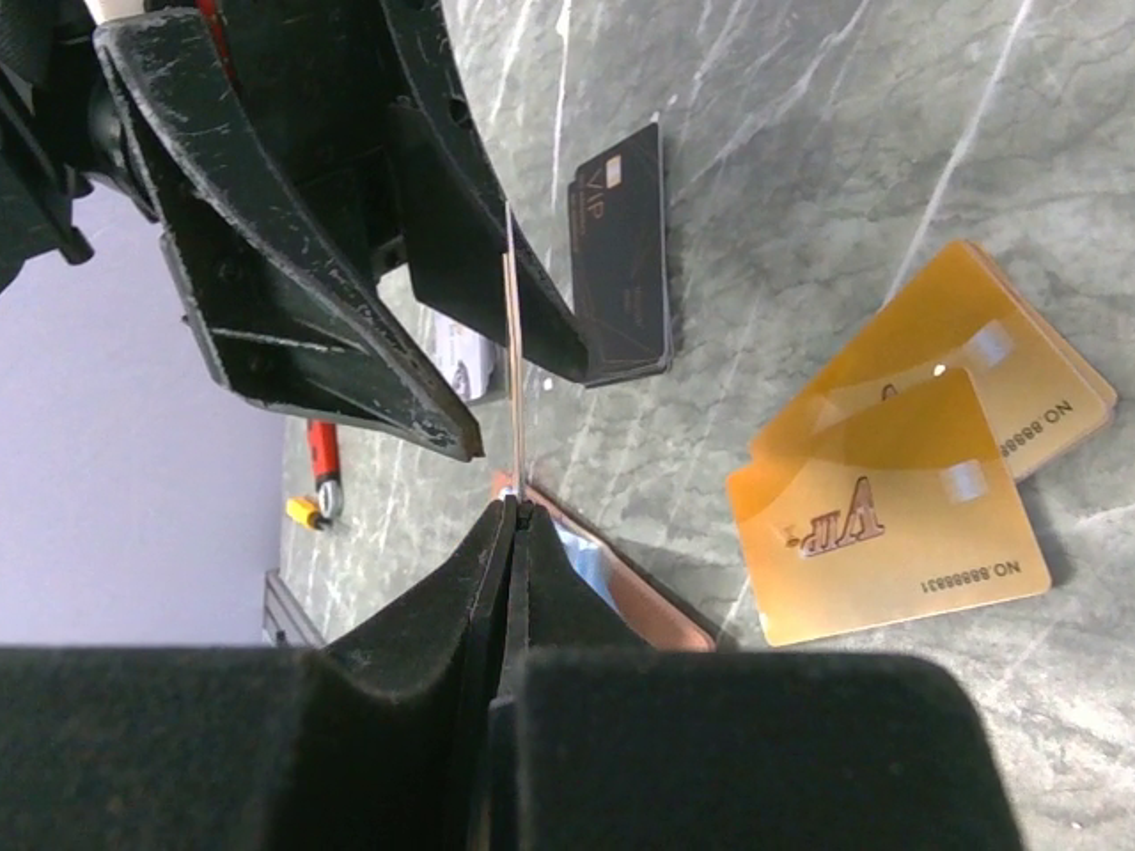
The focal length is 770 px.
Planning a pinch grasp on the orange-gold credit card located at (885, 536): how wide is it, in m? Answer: 0.053 meters
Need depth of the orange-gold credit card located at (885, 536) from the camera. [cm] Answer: 19.8 centimeters
